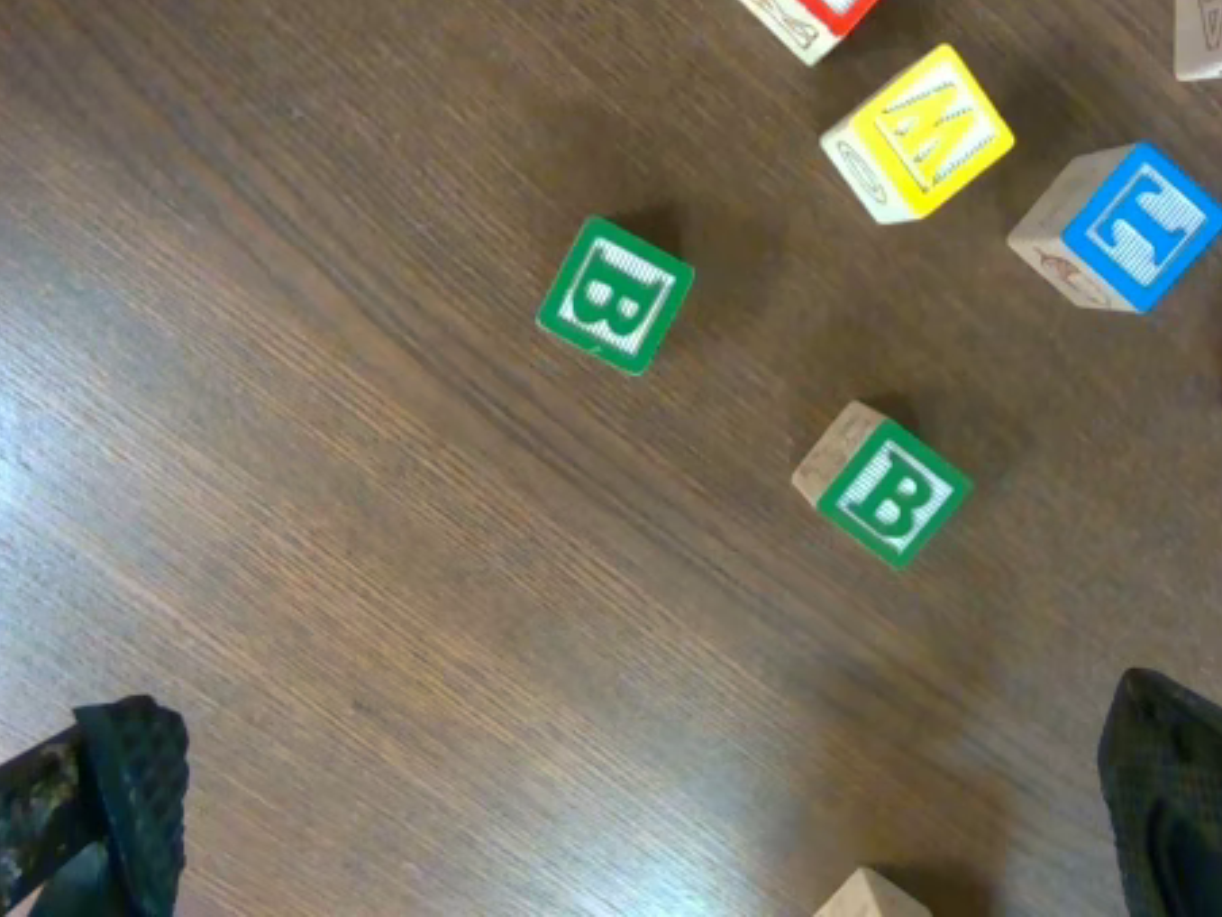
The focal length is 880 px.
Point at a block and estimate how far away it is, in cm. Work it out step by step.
Location: (1123, 223)
Edges: (1059, 176), (1175, 281)
Size in the image = √((1175 - 1059)² + (281 - 176)²) = 156 px
Physical size ≈ 4.0 cm
Distance = focal length × physical size / size in the image = 880 × 4.0 / 156 = 22.6 cm
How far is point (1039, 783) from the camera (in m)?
0.274
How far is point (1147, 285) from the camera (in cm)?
21.6
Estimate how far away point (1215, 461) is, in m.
0.256
